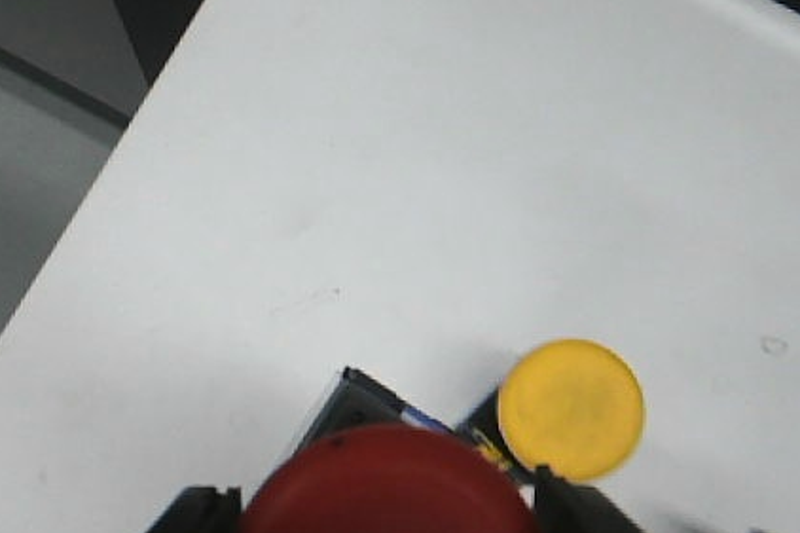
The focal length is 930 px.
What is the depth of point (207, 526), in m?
0.107
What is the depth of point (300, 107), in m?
0.325
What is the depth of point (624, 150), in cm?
33.1
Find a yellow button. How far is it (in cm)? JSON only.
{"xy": [573, 410], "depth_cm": 23.9}
